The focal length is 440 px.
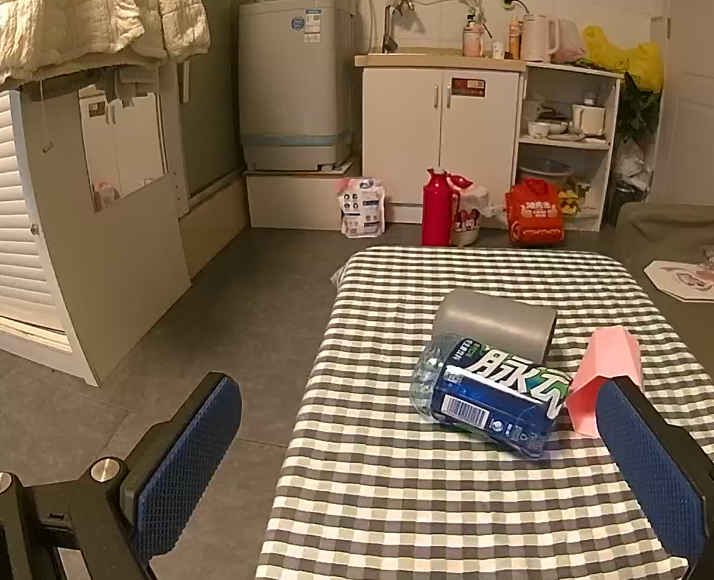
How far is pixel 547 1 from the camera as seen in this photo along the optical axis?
169.6cm

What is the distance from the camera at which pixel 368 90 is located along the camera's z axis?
177.8cm

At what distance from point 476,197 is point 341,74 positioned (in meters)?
0.808

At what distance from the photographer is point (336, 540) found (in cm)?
25.0

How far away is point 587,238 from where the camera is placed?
1.844m

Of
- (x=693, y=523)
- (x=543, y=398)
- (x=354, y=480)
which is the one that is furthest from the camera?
(x=354, y=480)

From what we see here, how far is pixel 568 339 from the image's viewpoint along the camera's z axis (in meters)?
0.416

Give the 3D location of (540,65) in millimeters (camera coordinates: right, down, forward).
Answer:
(795, -996, 1613)

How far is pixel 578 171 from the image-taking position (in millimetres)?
1933

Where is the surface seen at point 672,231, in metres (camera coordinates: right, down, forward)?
(0.835, -0.144, 0.929)

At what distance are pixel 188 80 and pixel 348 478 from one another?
1.622 m

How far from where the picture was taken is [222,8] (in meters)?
1.553

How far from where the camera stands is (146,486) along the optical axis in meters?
0.071

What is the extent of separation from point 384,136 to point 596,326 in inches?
63.79

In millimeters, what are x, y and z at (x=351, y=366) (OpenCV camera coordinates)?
(-6, 72, 405)

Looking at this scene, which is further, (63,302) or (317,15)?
(317,15)

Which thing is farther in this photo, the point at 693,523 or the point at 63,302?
the point at 63,302

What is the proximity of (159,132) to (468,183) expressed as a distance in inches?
45.73

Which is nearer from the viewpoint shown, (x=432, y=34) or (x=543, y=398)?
(x=543, y=398)

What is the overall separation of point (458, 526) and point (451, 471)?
0.048 m

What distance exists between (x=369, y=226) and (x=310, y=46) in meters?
0.838

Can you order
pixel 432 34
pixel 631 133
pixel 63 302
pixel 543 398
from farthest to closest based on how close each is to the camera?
pixel 432 34 → pixel 631 133 → pixel 63 302 → pixel 543 398

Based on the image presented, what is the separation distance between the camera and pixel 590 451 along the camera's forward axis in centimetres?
29.0
